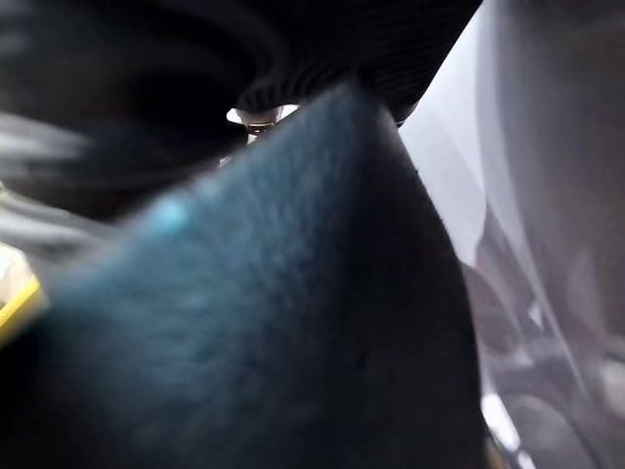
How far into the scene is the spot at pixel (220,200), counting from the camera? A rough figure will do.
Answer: About 5 centimeters.
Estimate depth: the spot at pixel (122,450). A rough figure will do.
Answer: About 3 centimeters.
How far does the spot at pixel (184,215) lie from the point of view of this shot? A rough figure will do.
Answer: About 5 centimeters.
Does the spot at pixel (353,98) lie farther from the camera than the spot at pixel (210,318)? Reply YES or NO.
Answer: YES.
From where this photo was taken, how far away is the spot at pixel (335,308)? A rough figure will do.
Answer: About 5 centimeters.
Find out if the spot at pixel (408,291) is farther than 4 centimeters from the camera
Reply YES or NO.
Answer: YES.
